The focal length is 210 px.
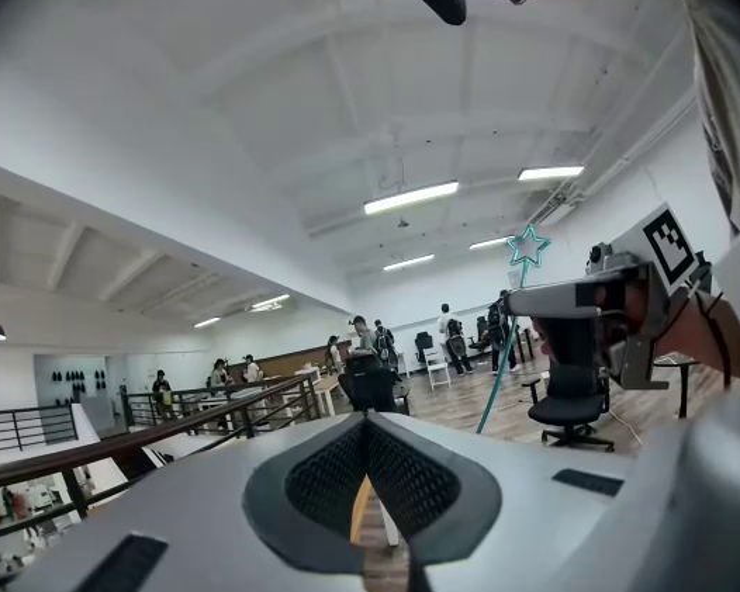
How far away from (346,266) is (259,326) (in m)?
3.166

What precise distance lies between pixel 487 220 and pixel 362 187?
11.450ft

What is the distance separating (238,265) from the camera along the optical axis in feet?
5.881

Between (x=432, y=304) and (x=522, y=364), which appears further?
(x=432, y=304)

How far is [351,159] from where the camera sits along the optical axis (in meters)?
2.684

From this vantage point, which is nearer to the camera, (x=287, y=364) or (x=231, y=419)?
(x=231, y=419)

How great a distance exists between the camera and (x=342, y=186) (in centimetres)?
311.9

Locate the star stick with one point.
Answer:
(526,246)

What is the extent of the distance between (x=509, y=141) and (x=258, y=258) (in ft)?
13.014

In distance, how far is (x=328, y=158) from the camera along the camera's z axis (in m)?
2.577

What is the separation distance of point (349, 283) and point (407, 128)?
14.030 feet

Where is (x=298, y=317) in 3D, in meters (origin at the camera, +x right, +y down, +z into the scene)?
(-2.018, 0.590, 5.828)

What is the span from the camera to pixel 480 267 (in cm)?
574.4

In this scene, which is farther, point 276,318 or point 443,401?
point 276,318

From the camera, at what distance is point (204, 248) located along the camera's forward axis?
1411 mm

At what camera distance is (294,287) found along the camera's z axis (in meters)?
2.848

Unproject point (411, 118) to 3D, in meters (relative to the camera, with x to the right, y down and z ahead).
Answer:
(0.516, -2.204, 2.211)

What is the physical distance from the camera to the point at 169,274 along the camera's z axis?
3602 mm
